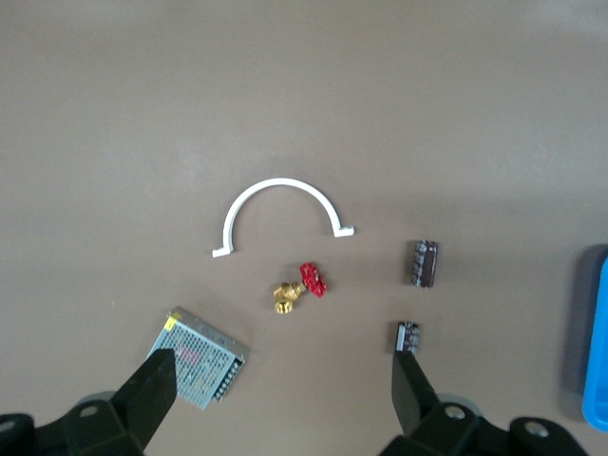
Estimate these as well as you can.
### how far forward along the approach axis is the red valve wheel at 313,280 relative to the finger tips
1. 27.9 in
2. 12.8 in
2.

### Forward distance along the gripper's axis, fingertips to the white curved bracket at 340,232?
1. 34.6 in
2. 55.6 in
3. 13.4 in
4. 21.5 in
3.

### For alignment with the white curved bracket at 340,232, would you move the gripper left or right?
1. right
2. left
1.

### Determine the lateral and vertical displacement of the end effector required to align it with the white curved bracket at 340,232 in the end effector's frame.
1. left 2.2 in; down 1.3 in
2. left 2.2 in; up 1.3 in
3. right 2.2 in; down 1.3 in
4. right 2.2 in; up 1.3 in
4.

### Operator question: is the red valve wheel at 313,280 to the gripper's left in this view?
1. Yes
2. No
2.

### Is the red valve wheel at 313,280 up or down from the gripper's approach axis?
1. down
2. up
1.

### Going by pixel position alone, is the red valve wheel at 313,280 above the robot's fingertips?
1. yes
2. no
1.

